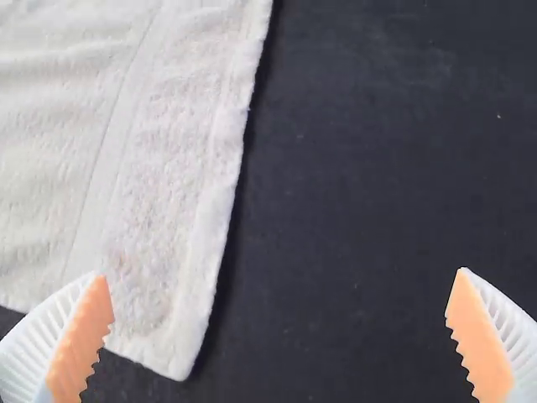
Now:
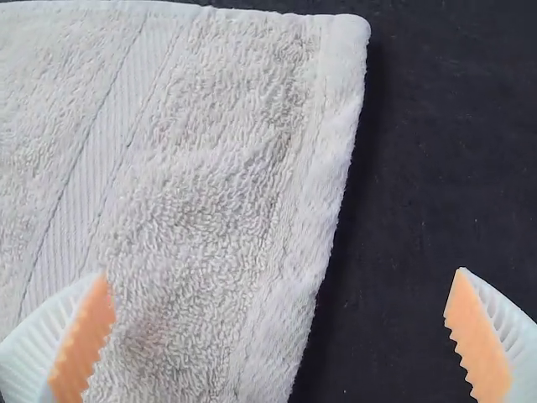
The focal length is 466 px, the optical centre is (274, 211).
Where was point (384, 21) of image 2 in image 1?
out of view
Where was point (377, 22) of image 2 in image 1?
out of view
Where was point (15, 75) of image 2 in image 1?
out of view
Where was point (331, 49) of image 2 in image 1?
out of view
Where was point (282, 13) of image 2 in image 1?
out of view
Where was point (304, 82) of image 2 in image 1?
out of view
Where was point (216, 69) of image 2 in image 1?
out of view
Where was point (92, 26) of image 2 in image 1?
out of view
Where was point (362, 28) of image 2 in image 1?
out of view
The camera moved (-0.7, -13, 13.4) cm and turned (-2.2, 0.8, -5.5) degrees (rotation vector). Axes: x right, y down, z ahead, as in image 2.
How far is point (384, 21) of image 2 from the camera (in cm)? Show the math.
In image 1: out of view, so can't triangulate
Depth ≈ 15.4 cm
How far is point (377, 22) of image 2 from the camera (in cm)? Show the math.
In image 1: out of view, so can't triangulate
Depth ≈ 15.4 cm
